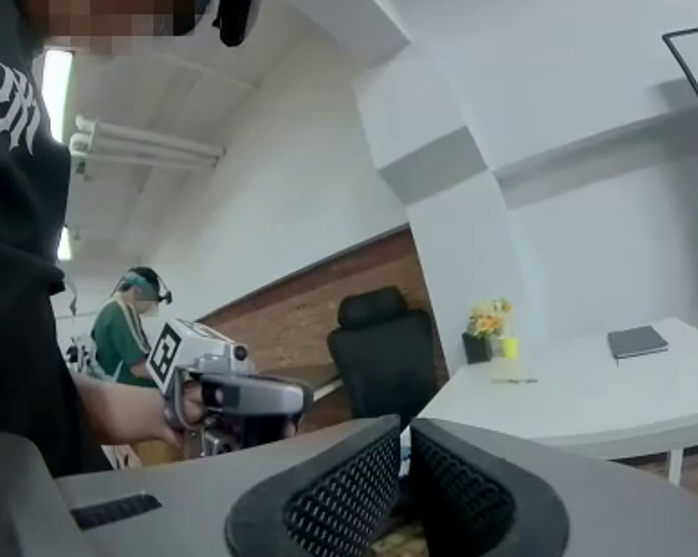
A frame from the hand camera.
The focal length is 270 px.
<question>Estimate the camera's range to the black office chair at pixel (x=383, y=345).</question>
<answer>1046mm</answer>
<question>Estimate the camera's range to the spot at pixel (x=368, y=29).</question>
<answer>711mm</answer>
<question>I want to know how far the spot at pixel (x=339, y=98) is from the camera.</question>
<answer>1175mm</answer>
